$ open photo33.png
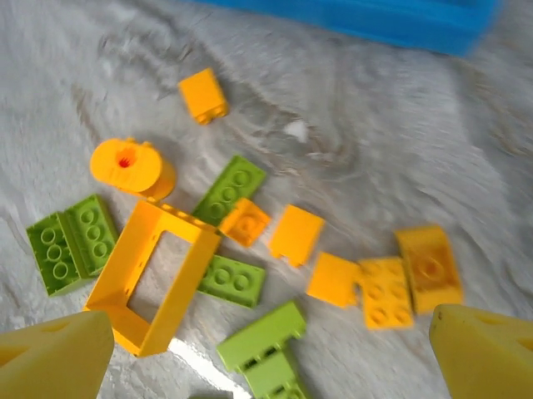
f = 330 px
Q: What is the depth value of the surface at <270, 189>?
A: 273 mm
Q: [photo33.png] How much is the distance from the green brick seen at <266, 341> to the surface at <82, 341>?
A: 159 mm
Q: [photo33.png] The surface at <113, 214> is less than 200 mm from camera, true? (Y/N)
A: N
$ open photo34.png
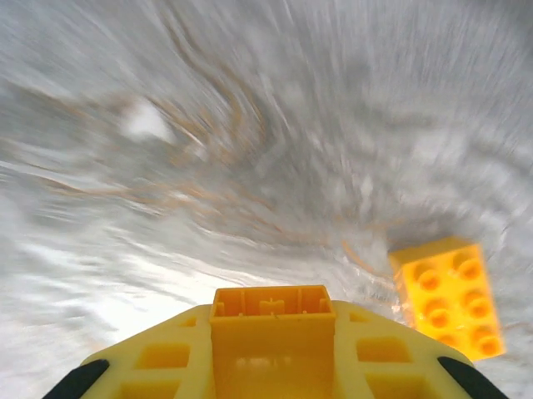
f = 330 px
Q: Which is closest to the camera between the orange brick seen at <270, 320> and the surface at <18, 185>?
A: the orange brick seen at <270, 320>
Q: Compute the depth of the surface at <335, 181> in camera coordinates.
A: 148 mm
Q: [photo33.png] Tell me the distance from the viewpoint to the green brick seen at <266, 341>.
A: 221 mm
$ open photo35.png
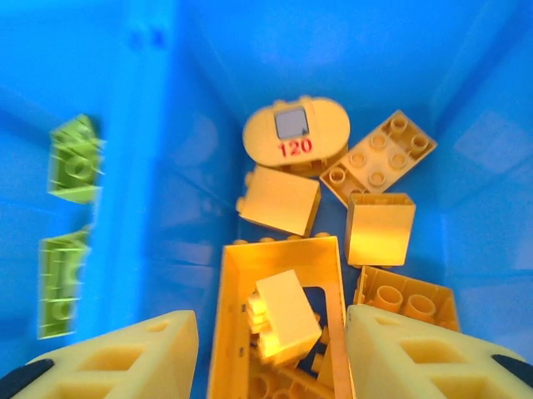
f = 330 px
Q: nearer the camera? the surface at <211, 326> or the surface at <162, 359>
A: the surface at <162, 359>
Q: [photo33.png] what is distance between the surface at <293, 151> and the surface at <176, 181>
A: 105 mm
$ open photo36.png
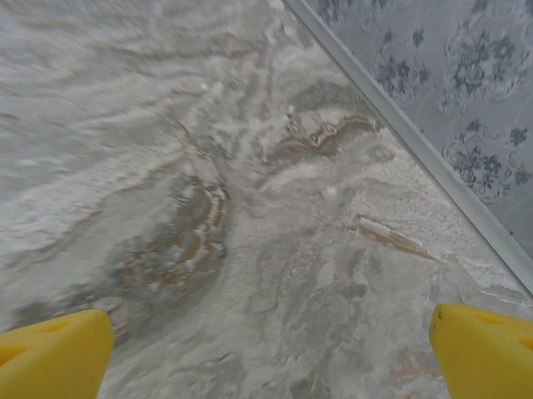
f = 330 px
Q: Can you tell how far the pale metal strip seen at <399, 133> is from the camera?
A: 249 mm
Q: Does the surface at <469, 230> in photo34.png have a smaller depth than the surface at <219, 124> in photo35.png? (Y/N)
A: Y
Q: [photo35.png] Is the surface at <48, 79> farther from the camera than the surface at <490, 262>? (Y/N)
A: Y
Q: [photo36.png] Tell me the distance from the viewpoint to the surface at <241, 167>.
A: 203 mm
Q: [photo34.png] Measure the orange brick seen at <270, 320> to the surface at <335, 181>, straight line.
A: 88 mm
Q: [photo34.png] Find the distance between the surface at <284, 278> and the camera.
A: 153 mm
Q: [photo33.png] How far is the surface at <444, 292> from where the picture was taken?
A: 220 mm
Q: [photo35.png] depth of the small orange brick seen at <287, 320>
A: 146 mm
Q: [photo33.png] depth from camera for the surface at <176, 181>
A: 286 mm
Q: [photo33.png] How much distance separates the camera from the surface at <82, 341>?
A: 81 mm
